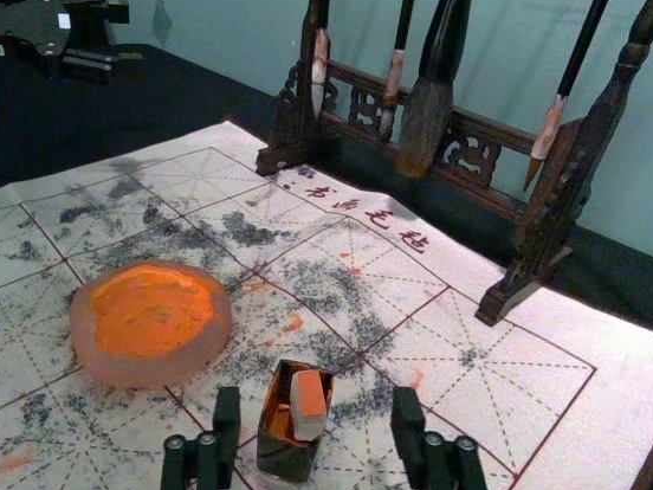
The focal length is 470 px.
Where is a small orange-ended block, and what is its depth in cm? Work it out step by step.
Pixel: (306, 393)
Opposite edges: (305, 371), (311, 439)
Apparent span = √((311 - 305)² + (439 - 371)²) = 68 px
Actual span ≈ 2.7 cm
Distance = focal length × actual span / apparent span = 470 × 2.7 / 68 = 18.7 cm
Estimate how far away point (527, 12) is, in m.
0.379
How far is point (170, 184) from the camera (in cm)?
43.4
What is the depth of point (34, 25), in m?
0.358
